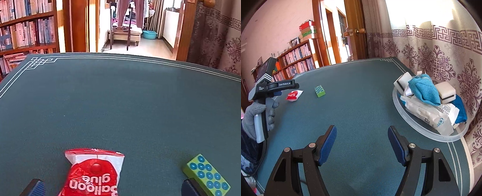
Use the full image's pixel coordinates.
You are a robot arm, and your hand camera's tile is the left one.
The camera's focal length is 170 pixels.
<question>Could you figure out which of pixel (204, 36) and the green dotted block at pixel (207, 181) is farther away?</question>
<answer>pixel (204, 36)</answer>
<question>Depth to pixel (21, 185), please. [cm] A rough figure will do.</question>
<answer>14 cm</answer>
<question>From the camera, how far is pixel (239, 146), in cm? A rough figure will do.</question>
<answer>21 cm</answer>
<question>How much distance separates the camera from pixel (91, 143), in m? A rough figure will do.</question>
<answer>0.20 m</answer>
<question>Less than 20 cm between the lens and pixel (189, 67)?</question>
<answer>no</answer>
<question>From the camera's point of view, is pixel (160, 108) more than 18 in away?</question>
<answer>no</answer>
